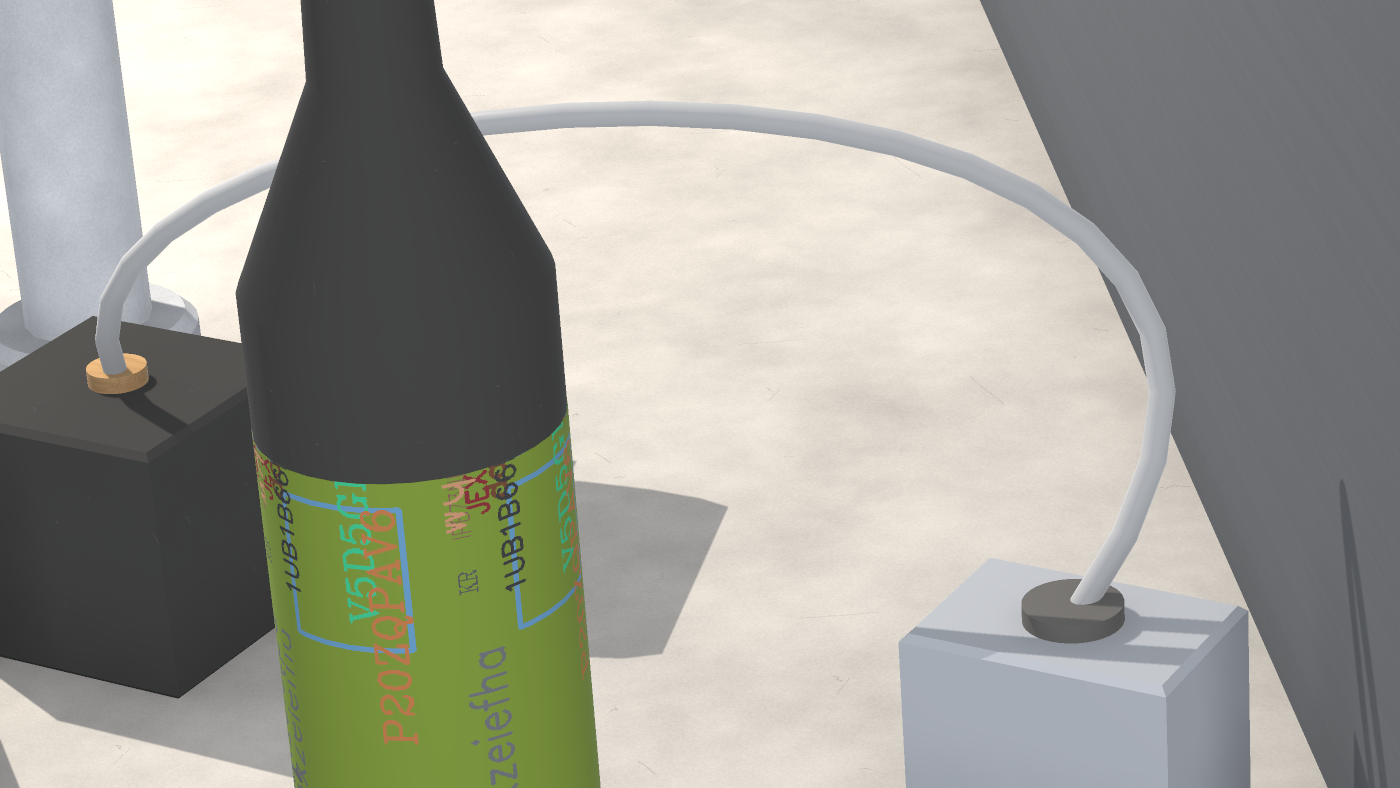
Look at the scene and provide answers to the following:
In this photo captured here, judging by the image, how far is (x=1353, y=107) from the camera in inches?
39.71

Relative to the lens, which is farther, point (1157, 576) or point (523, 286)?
point (1157, 576)

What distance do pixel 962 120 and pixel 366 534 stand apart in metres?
0.649

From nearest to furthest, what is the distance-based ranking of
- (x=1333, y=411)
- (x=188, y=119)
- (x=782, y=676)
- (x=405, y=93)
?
(x=405, y=93) < (x=1333, y=411) < (x=782, y=676) < (x=188, y=119)

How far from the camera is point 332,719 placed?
39.94 inches

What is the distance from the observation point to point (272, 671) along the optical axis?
1223 mm

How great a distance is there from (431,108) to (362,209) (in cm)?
2.8

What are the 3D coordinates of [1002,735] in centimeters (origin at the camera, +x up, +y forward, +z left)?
(-8.7, 107.9, -7.7)

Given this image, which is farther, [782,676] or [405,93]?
[782,676]

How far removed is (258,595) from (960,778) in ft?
0.809

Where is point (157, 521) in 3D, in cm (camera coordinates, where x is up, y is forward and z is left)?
(-3.6, 118.6, 15.3)

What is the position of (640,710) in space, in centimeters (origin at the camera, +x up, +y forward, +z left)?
(-8.9, 118.7, 1.7)

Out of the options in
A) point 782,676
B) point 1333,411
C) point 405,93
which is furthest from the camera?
point 782,676

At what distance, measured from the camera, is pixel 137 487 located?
46.61 inches

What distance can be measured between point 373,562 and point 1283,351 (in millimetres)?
275

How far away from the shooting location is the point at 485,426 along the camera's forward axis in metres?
0.981

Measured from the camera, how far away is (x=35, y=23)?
1321 mm

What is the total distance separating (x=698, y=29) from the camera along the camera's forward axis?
171.1 cm

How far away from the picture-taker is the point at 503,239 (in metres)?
0.979

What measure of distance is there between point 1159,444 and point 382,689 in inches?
8.47

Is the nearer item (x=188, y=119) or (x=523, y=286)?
(x=523, y=286)

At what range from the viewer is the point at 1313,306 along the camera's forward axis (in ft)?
3.545
